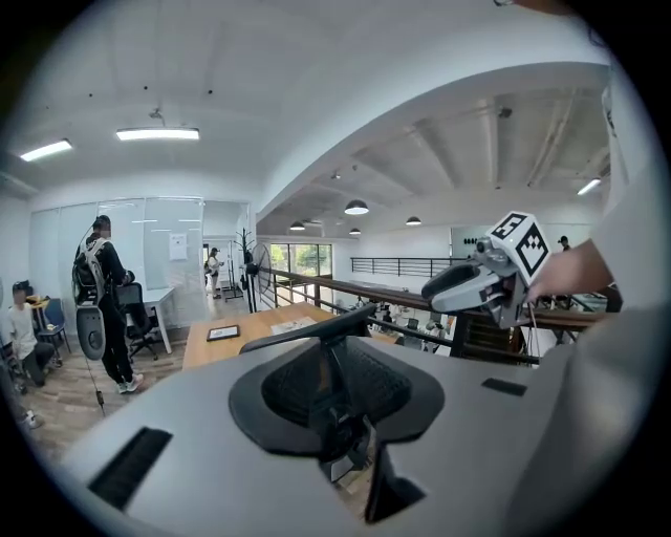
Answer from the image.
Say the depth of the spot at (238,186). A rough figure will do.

Approx. 256 centimetres.

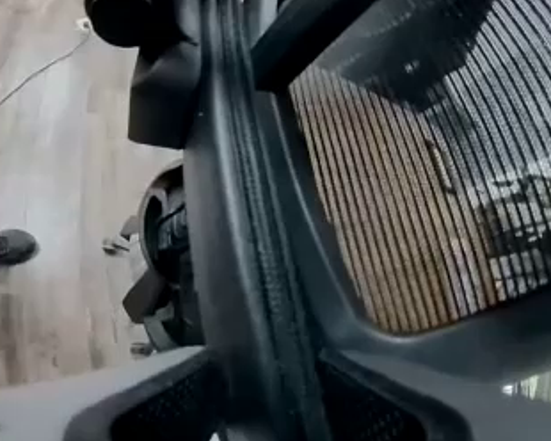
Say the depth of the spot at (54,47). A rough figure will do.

Approx. 90 centimetres.

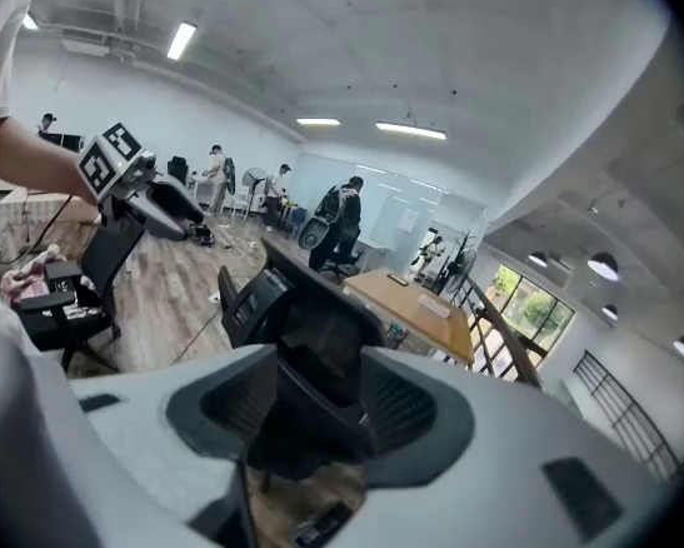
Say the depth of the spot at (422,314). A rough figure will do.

Approx. 126 centimetres.

